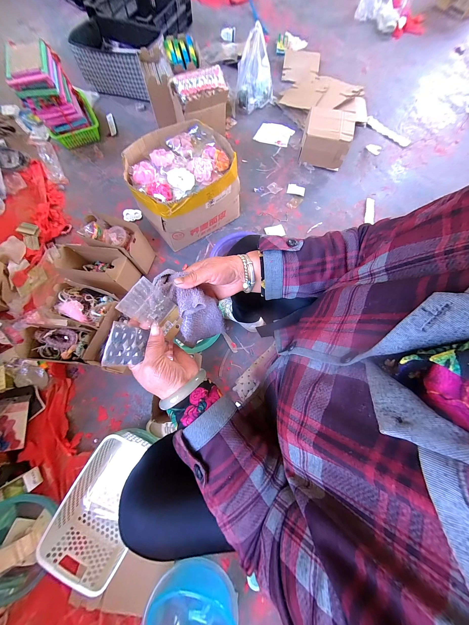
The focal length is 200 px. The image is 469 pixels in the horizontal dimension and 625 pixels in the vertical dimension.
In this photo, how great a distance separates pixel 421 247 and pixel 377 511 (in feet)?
0.721

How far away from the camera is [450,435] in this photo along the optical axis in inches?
4.00

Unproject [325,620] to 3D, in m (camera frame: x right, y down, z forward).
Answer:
(0.061, 0.206, 0.134)

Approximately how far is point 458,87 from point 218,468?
2670mm

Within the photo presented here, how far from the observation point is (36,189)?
0.991 m

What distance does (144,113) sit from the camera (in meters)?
1.222

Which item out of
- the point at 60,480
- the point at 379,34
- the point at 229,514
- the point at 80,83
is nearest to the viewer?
the point at 229,514

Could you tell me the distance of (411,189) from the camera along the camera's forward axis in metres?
1.092

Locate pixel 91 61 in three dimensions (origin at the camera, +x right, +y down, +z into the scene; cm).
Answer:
(-83.1, -146.2, 116.0)

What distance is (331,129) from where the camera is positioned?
1004 mm

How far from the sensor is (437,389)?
0.125 metres

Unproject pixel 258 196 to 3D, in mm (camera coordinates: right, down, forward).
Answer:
(124, -602, 1033)

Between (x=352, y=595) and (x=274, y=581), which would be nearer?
(x=352, y=595)

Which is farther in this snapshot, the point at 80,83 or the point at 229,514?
the point at 80,83

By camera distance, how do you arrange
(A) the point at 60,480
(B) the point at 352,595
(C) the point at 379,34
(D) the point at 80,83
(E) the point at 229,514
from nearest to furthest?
1. (B) the point at 352,595
2. (E) the point at 229,514
3. (A) the point at 60,480
4. (D) the point at 80,83
5. (C) the point at 379,34

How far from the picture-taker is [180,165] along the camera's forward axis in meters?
0.732

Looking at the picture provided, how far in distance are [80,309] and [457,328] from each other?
79.9 centimetres

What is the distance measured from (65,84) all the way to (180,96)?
613 mm

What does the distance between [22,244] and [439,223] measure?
4.346 feet

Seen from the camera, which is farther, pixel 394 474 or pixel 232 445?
pixel 232 445

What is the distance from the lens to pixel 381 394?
5.41 inches

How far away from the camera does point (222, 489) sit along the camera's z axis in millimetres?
238

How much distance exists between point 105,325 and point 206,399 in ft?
1.668
